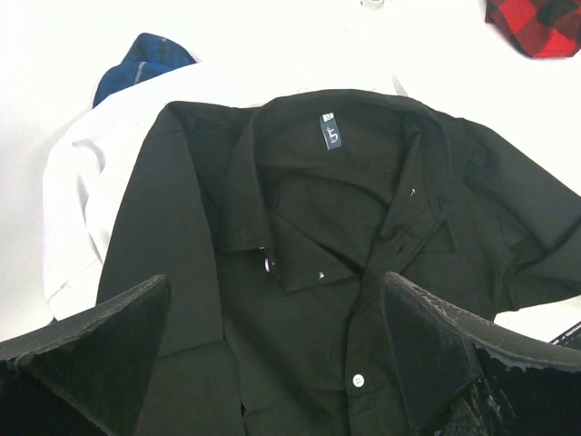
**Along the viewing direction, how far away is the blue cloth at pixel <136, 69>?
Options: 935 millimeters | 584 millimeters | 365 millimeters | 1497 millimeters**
365 millimeters

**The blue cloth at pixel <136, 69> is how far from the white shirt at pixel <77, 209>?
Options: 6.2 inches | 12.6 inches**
6.2 inches

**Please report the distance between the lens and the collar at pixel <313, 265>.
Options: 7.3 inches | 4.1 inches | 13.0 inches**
13.0 inches

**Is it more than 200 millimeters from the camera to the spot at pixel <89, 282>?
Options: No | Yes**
Yes

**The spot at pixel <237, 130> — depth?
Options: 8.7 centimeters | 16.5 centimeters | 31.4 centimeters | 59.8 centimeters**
31.4 centimeters

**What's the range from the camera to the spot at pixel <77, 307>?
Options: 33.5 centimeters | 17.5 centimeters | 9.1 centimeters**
33.5 centimeters

